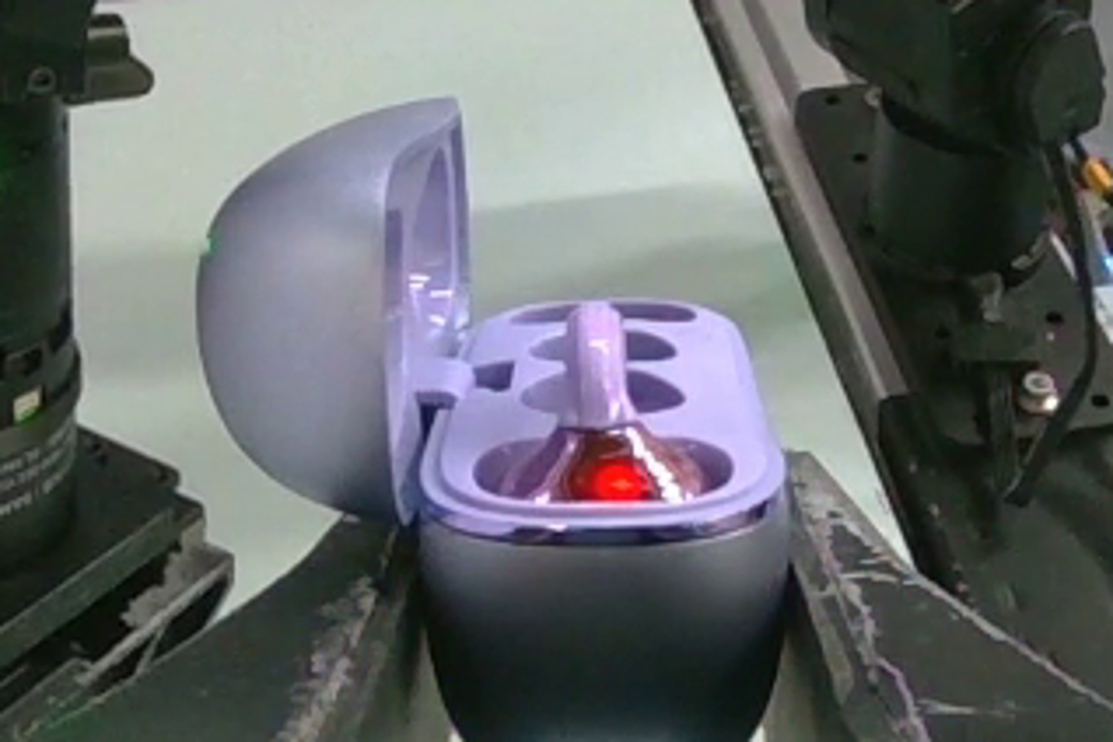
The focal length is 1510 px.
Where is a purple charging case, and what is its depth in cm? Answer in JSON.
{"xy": [600, 607], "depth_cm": 10.2}
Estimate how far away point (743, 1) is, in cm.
68.8
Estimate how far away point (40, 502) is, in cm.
30.9
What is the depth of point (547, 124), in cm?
62.6
